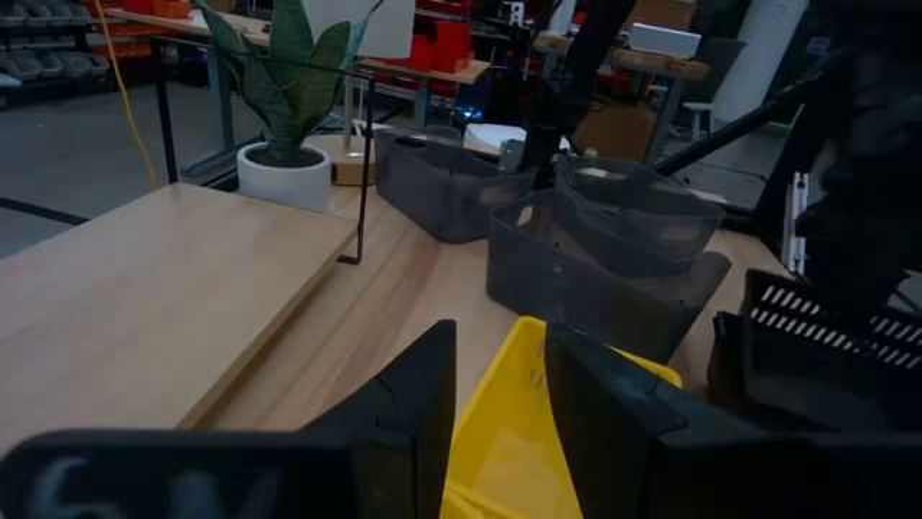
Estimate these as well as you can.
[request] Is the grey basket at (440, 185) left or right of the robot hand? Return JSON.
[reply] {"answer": "left"}
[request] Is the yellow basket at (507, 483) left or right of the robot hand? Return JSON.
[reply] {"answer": "right"}
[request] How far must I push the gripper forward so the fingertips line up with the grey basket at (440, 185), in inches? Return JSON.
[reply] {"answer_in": 17}
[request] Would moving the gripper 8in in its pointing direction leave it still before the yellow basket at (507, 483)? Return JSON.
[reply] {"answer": false}
